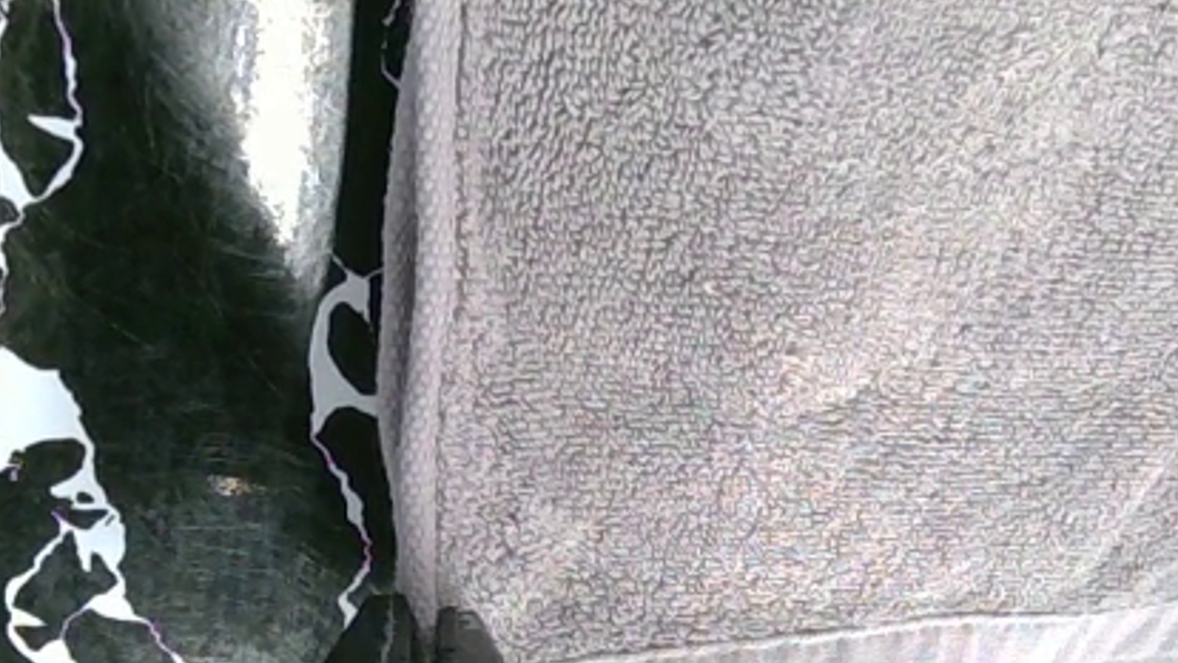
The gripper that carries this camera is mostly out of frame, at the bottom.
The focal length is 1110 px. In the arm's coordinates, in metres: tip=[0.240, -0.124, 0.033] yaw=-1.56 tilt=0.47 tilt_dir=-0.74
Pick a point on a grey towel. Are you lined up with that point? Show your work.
Grey towel: pixel (866, 229)
Spot straight below the gripper: (384, 553)
Error right in the image ≈ 0.073 m
Error up in the image ≈ 0.044 m
Image right, in the arm's axes = (cos(yaw), sin(yaw)) = (cos(-1.56), sin(-1.56)) = (0.011, -1.000)
Image up, in the arm's axes = (-sin(yaw), cos(yaw)) = (1.000, 0.011)
Move = error right × image right + error up × image up = 0.073 × (0.011, -1.000) + 0.044 × (1.000, 0.011) = (0.045, -0.073) m
Goal = tip + move = (0.240, -0.124) + (0.045, -0.073) = (0.285, -0.197) m
Distance to move = √(0.045² + (-0.073)²) = 0.086 m
Lined up (within 0.02 m)? 0.086 ≥ 0.02, so no
